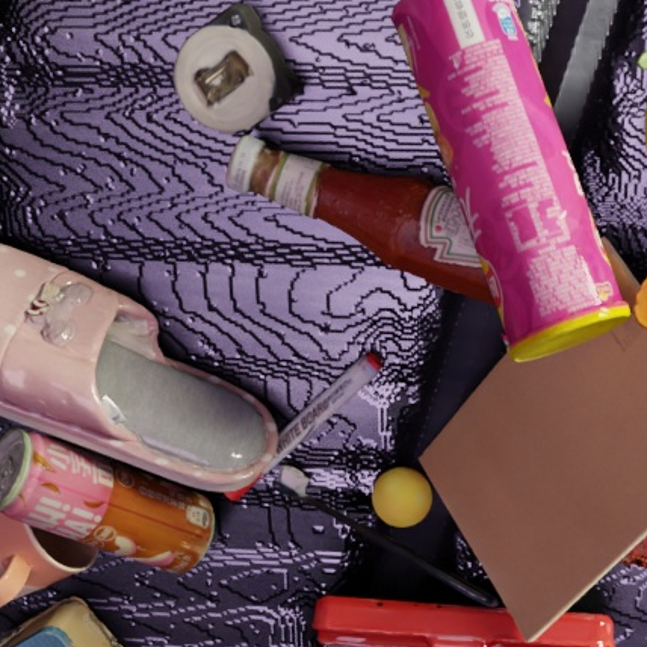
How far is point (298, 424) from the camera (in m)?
0.922
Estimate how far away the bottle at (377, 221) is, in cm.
84.3
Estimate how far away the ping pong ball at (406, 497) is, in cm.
92.6
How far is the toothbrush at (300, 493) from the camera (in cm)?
92.1
